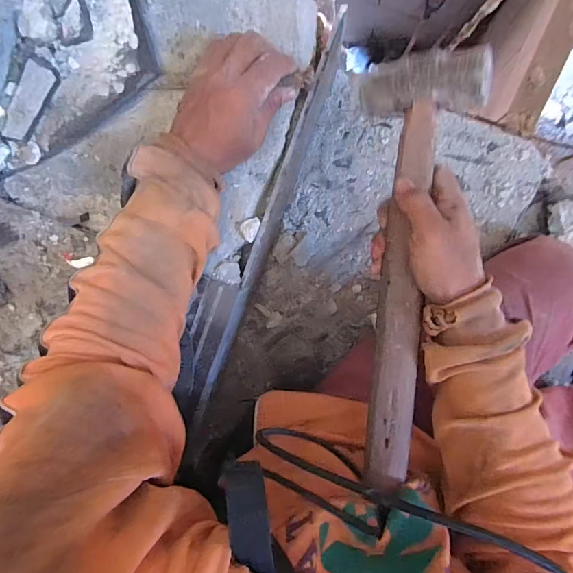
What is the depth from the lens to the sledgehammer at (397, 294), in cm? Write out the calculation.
Edge pixels: (403, 54), (400, 482)
Real size parallel to the image plane ~ 35.5 cm
Apparent size = sqrt((403 - 400)**2 + (482 - 54)**2) = 428 px
Focal length ~ 400 px
Distance = focal length * real size / apparent size = 400 * 35.5 / 428 = 33.2 cm
